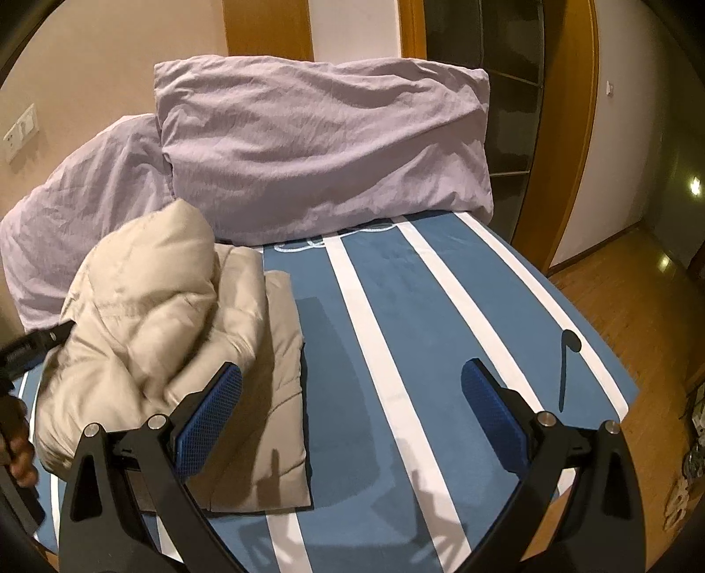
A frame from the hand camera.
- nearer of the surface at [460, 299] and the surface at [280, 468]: The surface at [280, 468].
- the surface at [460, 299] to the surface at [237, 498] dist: 32.4 cm.
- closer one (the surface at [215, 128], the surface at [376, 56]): The surface at [215, 128].
